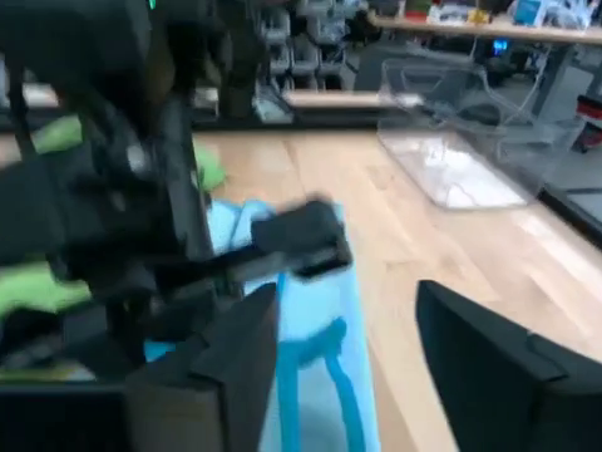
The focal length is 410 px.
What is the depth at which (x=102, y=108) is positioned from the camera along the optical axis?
0.169 metres

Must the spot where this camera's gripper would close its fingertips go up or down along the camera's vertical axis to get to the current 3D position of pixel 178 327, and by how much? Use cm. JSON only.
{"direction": "down", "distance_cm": 2.0}

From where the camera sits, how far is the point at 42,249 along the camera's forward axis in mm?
125

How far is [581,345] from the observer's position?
1.073 feet

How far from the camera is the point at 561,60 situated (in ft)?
9.059

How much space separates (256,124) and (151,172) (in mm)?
464

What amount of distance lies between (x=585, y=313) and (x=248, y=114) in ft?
1.583

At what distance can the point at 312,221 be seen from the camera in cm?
15.3

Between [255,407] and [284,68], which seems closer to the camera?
[255,407]

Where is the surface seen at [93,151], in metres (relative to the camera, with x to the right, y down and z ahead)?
(-0.066, -0.024, 0.131)

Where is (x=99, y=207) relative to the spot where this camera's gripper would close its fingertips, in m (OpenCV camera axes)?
(-0.078, -0.025, 0.025)

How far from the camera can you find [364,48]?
2.090 metres

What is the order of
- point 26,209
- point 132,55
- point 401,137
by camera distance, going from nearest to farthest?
point 26,209
point 132,55
point 401,137

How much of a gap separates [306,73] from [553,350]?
94.20 inches

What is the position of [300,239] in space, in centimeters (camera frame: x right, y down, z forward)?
(0.0, 0.5, 15.2)

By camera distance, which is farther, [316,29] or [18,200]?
[316,29]

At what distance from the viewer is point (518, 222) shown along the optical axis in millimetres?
470

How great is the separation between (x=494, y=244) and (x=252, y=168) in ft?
0.979

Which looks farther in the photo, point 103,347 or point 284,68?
point 284,68

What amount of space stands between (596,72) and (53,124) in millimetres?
3826

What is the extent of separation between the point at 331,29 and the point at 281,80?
1.250ft

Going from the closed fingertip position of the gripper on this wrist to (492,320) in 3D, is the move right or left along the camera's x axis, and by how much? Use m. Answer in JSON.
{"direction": "right", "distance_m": 0.025}

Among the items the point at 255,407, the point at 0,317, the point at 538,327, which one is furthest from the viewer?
the point at 538,327

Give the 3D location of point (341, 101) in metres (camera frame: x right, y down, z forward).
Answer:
(0.072, -0.220, 0.718)

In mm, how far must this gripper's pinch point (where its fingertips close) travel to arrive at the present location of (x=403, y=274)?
286

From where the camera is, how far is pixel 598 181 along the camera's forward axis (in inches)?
98.38

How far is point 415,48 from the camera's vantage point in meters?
2.154
